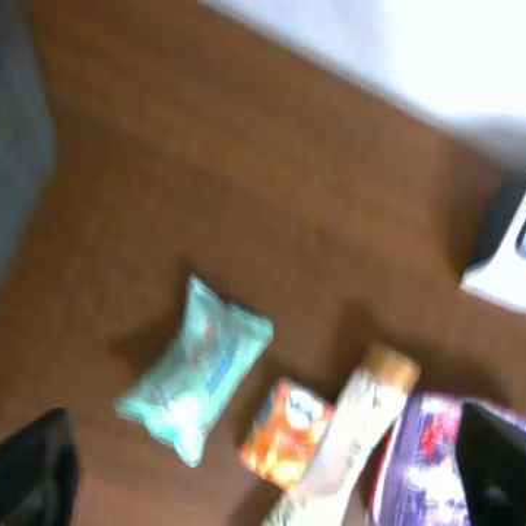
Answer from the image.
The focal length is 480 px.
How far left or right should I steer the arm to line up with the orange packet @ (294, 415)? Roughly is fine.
Right by 2 centimetres.
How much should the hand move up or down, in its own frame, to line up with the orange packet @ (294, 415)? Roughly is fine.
Down by 21 centimetres.
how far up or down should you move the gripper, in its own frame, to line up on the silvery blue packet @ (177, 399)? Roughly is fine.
Down by 18 centimetres.
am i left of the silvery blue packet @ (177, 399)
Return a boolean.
False
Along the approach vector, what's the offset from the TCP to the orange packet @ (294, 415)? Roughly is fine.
23 centimetres.
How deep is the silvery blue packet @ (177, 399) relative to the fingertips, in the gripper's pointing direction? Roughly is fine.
21 centimetres.
